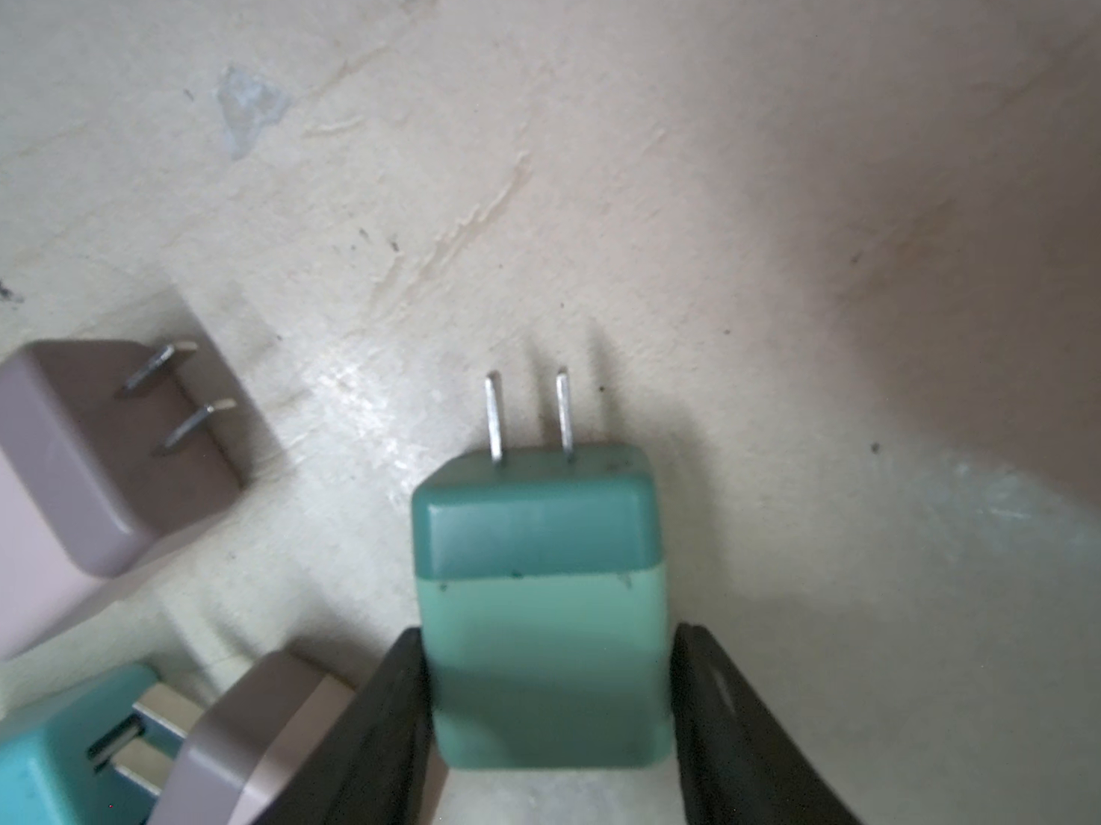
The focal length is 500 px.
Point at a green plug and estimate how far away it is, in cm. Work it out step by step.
Position in the image: (540, 568)
Edges: (417, 578), (664, 566)
Span in pixels = √((664 − 417)² + (578 − 566)²) = 247 px
Actual span ≈ 4.0 cm
Depth = focal length × actual span / span in pixels = 500 × 4.0 / 247 = 8.1 cm
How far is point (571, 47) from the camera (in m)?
0.102
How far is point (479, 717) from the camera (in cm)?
8.4
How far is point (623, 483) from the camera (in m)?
0.080
